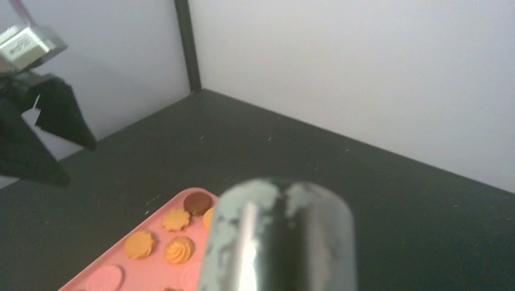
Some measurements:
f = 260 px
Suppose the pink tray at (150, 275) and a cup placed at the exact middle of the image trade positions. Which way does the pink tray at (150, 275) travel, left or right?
right
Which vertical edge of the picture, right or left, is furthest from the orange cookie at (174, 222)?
right
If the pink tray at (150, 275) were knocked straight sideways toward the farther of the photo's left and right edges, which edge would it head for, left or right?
right
